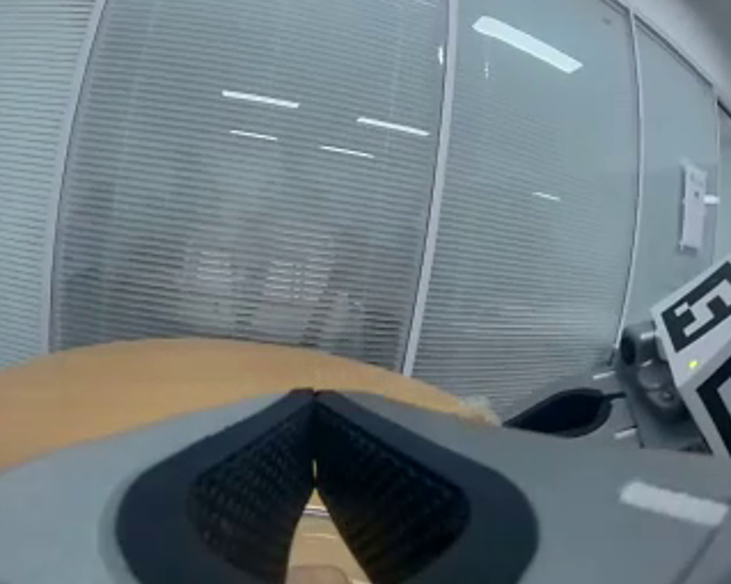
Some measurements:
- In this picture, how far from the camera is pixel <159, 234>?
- The depth is 32.5in.
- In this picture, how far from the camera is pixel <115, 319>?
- The depth is 32.9in.
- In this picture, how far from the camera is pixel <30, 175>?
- The depth is 25.9in.
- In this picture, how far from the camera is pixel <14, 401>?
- The depth is 14.9in.
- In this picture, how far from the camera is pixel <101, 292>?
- The depth is 31.8in.
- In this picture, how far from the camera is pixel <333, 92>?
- The depth is 34.9in.
